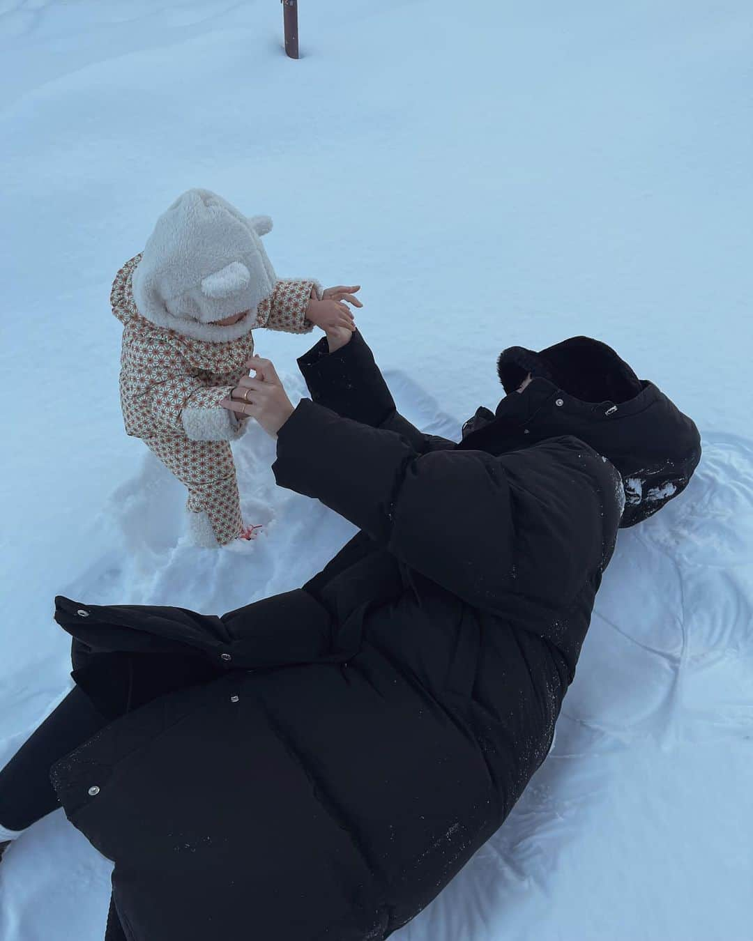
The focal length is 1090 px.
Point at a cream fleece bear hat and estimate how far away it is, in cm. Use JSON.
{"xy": [204, 268], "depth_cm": 179.1}
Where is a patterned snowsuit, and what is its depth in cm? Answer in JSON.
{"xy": [195, 393], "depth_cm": 189.4}
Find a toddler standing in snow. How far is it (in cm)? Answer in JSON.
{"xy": [203, 344], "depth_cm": 193.5}
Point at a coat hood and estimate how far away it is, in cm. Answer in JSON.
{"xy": [593, 418], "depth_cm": 192.5}
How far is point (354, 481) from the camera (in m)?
1.690
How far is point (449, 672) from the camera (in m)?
1.643
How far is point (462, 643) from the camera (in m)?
1.670
